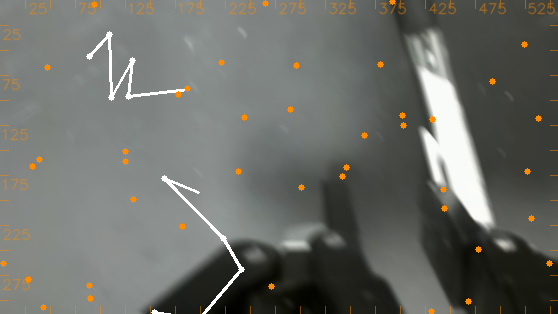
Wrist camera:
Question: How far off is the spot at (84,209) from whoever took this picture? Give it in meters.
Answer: Approx. 0.205 m.

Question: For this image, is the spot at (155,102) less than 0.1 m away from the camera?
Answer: No.

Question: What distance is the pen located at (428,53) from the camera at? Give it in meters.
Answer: Approx. 0.173 m.

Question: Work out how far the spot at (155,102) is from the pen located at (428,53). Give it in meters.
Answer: Approx. 0.094 m.

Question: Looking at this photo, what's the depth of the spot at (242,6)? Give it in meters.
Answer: Approx. 0.181 m.

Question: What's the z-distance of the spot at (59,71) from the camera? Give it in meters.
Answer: Approx. 0.196 m.

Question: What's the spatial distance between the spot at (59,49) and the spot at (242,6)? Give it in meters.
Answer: Approx. 0.068 m.

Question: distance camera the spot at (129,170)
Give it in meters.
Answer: Approx. 0.199 m.

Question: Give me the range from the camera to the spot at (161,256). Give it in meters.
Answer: Approx. 0.204 m.

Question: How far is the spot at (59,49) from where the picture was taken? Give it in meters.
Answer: Approx. 0.194 m.

